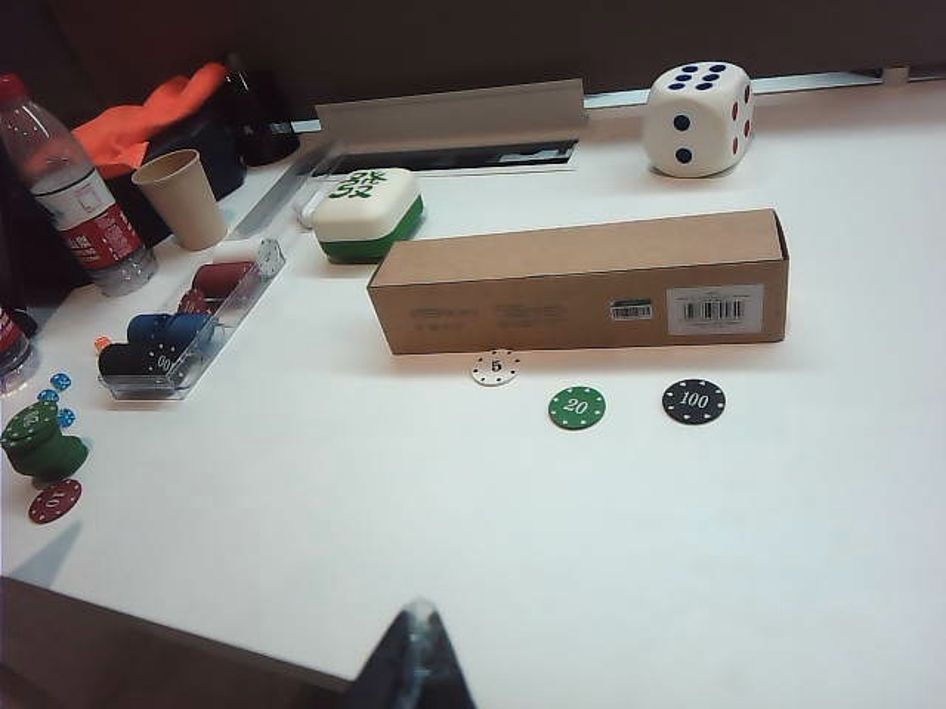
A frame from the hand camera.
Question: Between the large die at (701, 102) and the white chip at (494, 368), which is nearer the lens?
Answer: the white chip

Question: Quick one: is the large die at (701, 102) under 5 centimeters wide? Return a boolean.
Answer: false

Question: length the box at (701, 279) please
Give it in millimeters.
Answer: around 290 millimeters

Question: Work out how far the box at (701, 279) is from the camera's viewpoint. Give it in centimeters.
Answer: around 44.2 centimeters

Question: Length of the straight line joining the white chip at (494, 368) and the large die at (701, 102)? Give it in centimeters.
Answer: around 31.4 centimeters

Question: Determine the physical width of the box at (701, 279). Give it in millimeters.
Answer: around 89 millimeters

